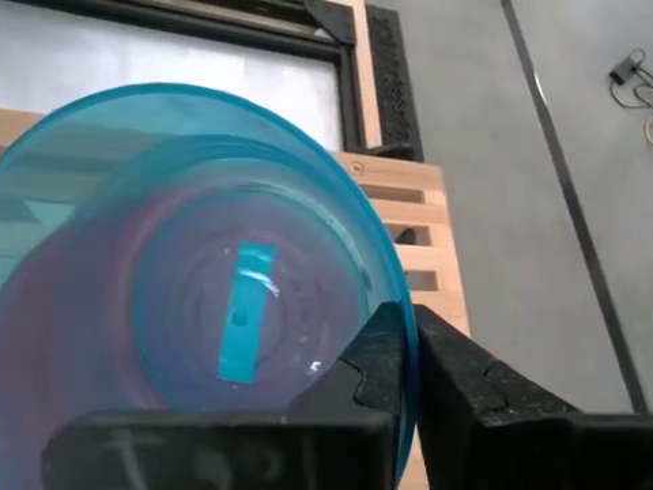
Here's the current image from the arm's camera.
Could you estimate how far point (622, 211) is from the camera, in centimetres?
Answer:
179.5 cm.
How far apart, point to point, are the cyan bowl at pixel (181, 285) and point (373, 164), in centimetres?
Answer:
14.8 cm.
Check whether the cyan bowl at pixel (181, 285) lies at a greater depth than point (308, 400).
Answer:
Yes.
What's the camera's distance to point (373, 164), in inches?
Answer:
10.4 in.
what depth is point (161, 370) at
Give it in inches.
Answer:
6.0 in.
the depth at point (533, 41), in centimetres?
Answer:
208.0 cm.
